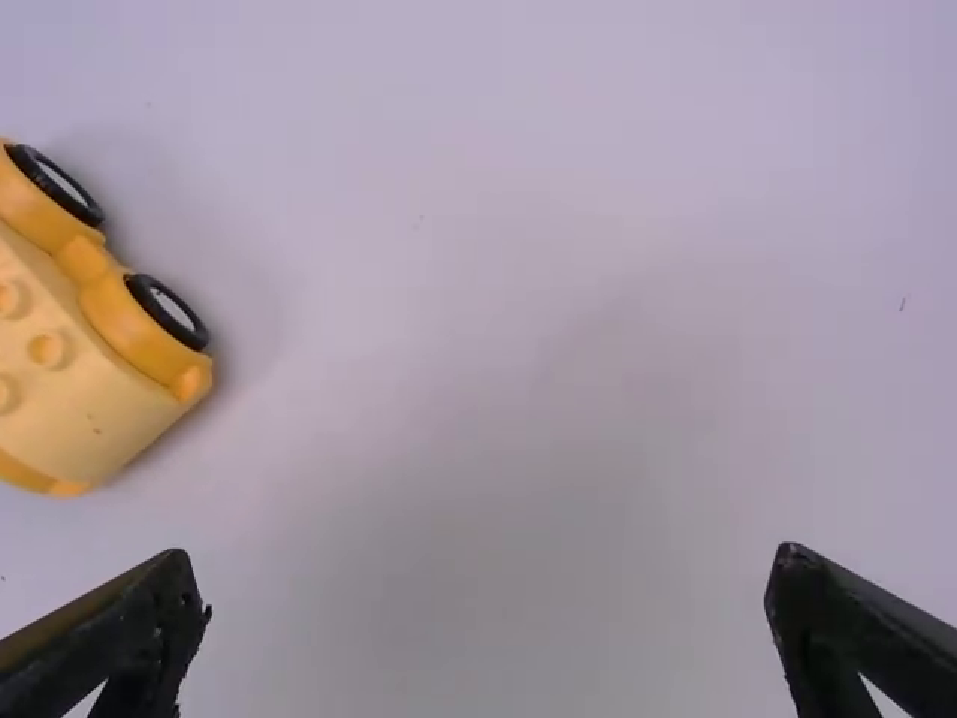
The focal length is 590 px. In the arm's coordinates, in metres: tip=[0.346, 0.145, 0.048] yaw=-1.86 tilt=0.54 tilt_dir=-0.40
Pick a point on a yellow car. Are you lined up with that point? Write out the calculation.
Yellow car: at (75, 389)
Spot straight below the gripper: (467, 505)
Gap right in the image ≈ -0.094 m
Gap up in the image ≈ 0.034 m
Image right, in the arm's axes = (cos(yaw), sin(yaw)) = (cos(-1.86), sin(-1.86)) = (-0.285, -0.958)
Image up, in the arm's axes = (-sin(yaw), cos(yaw)) = (0.958, -0.285)
Move = gap right * image right + gap up * image up = -0.094 * (-0.285, -0.958) + 0.034 * (0.958, -0.285) = (0.059, 0.080) m
New position = tip + move = (0.346, 0.145) + (0.059, 0.080) = (0.405, 0.225) m
Distance to move = sqrt(0.059^2 + 0.080^2) = 0.099 m
Lined up (within 0.02 m)? 0.099 >= 0.02, so no
